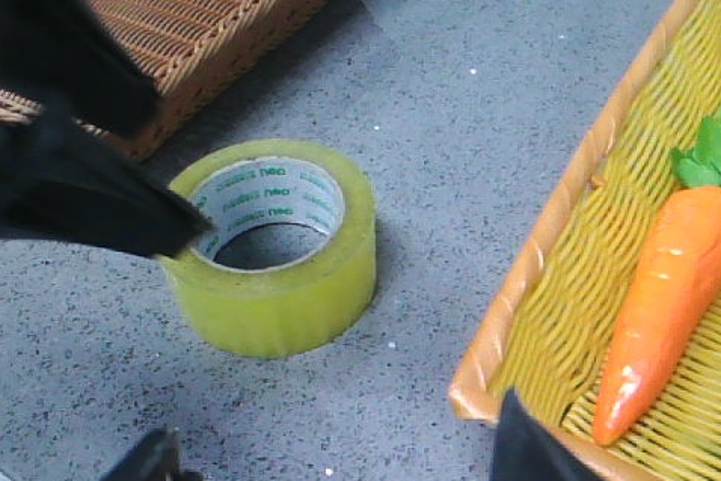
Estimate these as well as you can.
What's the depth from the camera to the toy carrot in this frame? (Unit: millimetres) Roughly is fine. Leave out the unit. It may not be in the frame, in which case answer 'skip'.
324
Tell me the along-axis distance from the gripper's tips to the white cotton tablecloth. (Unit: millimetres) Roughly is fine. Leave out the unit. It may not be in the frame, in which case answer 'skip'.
skip
